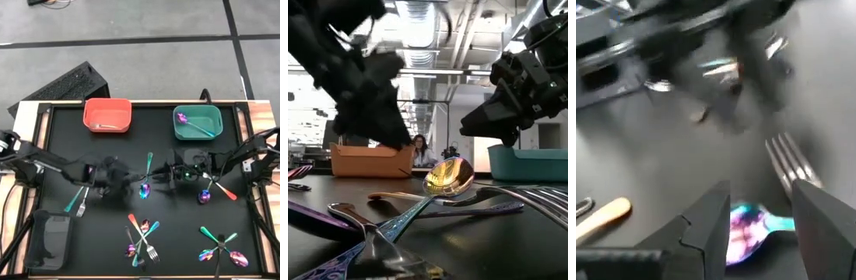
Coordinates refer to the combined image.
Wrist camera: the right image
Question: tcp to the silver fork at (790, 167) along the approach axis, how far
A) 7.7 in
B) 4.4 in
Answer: B

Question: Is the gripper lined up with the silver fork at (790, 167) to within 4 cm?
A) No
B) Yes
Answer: A

